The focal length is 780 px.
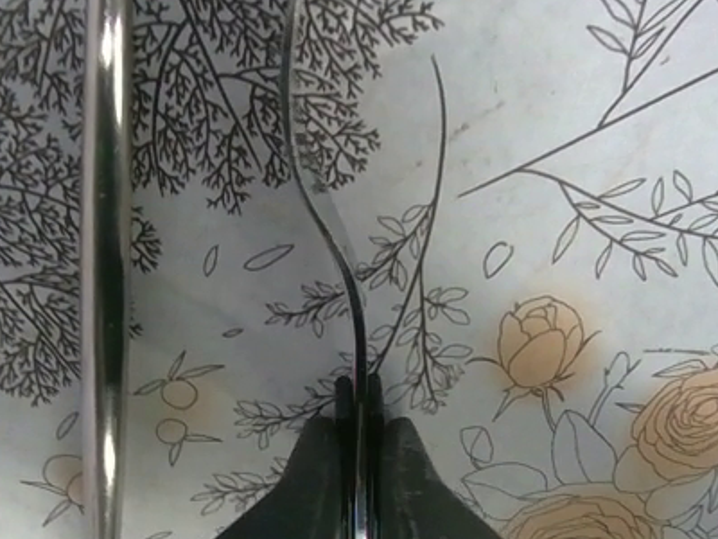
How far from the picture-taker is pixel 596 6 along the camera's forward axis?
0.118 meters

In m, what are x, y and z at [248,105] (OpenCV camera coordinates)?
(-0.017, -0.025, 0.121)

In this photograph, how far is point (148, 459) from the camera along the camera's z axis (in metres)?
0.149

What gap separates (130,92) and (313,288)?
43 mm

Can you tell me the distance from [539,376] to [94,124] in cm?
8.9

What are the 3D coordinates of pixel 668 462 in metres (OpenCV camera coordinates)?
(0.064, 0.040, 0.157)

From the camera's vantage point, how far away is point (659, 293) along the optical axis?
139mm

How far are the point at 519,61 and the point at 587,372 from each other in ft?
0.197

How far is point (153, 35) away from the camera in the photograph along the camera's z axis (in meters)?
0.117

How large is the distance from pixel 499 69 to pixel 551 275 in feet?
0.123

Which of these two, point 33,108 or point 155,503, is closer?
point 33,108

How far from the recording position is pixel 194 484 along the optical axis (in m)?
0.153

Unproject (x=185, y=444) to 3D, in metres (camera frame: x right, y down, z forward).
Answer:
(-0.034, 0.034, 0.148)

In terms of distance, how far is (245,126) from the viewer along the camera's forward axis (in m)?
0.123

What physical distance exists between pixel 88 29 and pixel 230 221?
0.035m

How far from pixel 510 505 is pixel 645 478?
1.13 inches

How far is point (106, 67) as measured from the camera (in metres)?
0.118

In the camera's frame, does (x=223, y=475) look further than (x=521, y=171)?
Yes

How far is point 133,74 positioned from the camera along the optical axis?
11.9cm

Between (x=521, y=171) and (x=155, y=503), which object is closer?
(x=521, y=171)

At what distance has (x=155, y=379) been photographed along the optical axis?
142 millimetres
